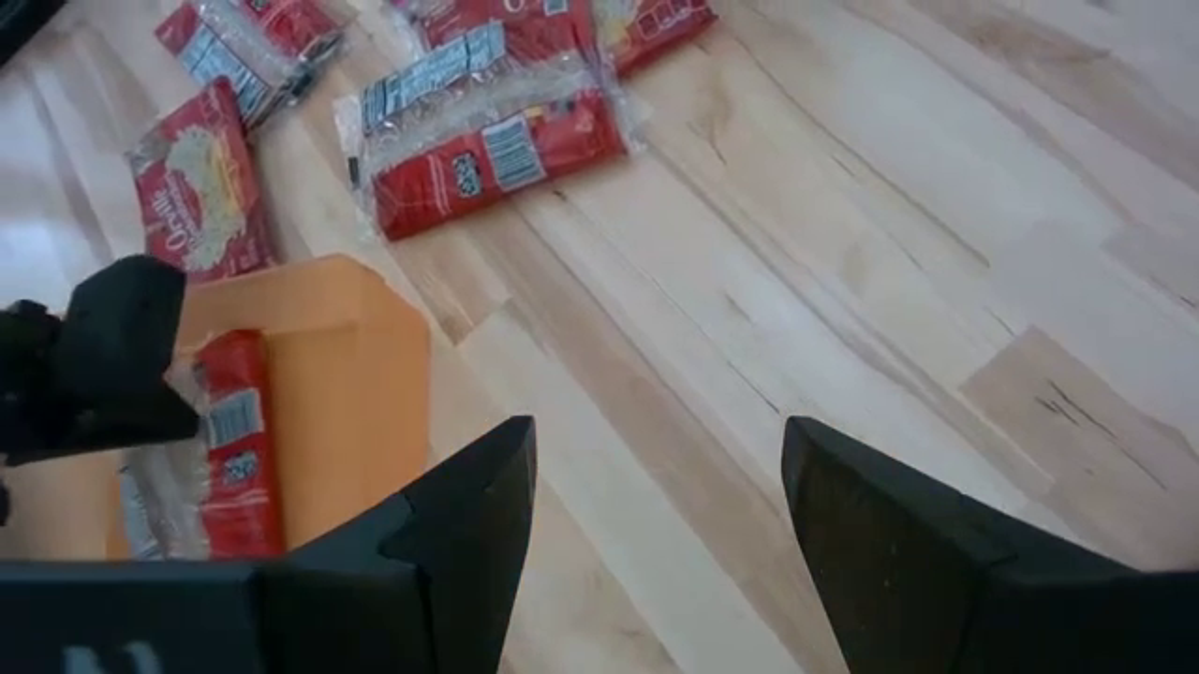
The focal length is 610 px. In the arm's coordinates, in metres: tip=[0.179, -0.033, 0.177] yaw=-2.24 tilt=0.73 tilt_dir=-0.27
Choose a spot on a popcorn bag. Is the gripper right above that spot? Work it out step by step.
Popcorn bag: pixel (480, 124)
Going straight down, the gripper lands at: (762, 498)
Error right in the image ≈ -0.136 m
Error up in the image ≈ 0.203 m
Image right, in the arm's axes = (cos(yaw), sin(yaw)) = (cos(-2.24), sin(-2.24)) = (-0.620, -0.784)
Image up, in the arm's axes = (-sin(yaw), cos(yaw)) = (0.784, -0.620)
Move = error right × image right + error up × image up = -0.136 × (-0.620, -0.784) + 0.203 × (0.784, -0.620) = (0.243, -0.019) m
Goal = tip + move = (0.179, -0.033) + (0.243, -0.019) = (0.422, -0.052) m
Distance to move = √(0.243² + (-0.019)²) = 0.244 m
Lined up (within 0.02 m)? 0.244 ≥ 0.02, so no
